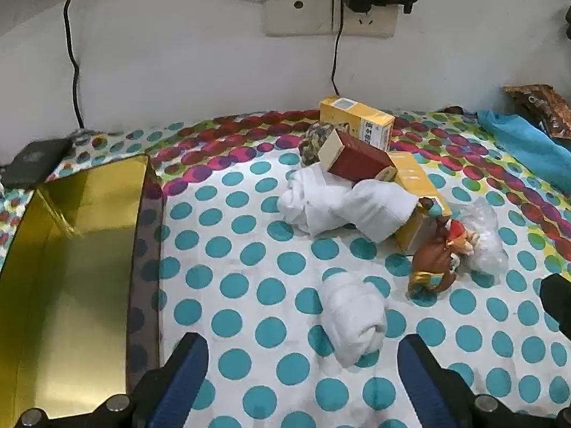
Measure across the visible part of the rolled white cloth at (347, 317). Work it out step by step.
True size ≈ 4.8 cm
Opposite edges: (323, 329), (385, 300)
Apparent size = √((385 - 323)² + (329 - 300)²) = 68 px
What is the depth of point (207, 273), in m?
0.275
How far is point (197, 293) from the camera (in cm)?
26.3
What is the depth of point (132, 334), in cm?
18.5
